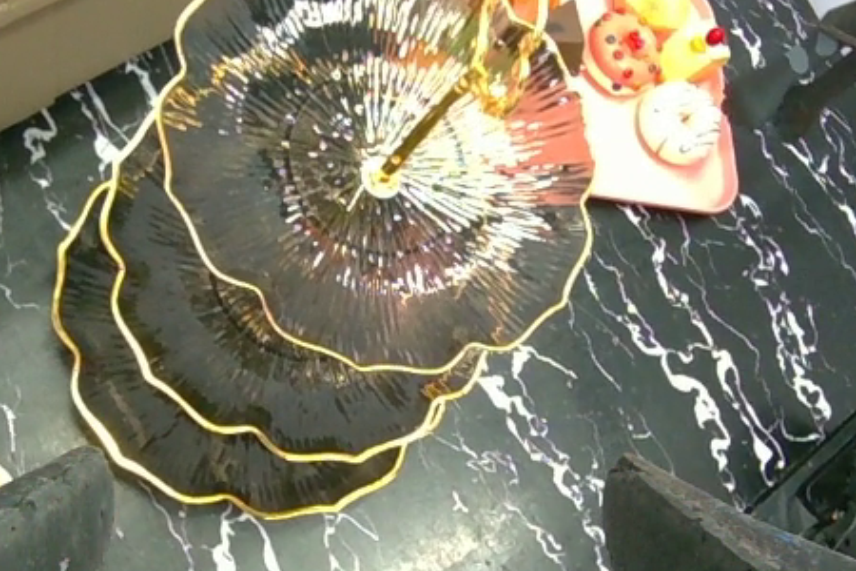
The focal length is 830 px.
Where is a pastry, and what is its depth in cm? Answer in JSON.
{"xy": [676, 118], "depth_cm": 66.7}
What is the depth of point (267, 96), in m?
0.287
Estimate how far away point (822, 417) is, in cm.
67.6
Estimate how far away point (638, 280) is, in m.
0.646
